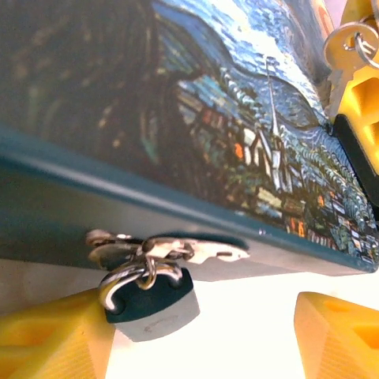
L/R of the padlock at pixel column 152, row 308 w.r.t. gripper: left
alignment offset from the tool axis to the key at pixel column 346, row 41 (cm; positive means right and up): [4, 7]
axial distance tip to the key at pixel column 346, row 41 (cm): 3
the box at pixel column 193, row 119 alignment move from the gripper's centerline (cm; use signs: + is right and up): [0, 6]
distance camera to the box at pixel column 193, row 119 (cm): 5
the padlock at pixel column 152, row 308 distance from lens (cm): 8
